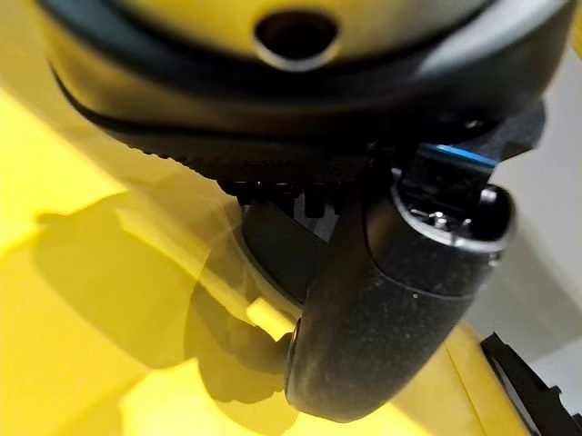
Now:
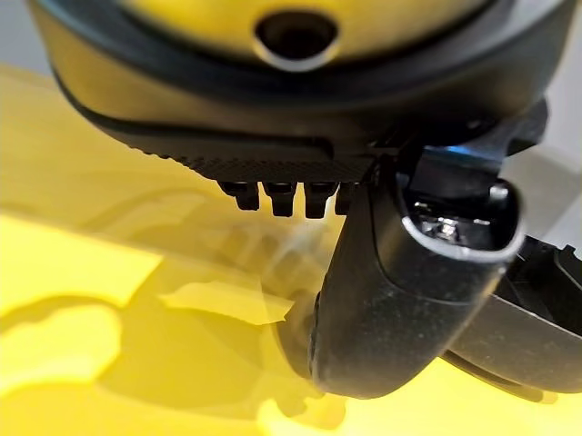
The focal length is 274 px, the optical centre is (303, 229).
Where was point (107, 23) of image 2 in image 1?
on the gripper
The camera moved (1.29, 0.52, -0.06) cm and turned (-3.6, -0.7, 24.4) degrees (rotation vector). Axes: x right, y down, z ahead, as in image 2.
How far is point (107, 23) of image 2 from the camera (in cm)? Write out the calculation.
In image 1: it moves with the camera, so can't triangulate
Depth by eye: about 4.4 cm
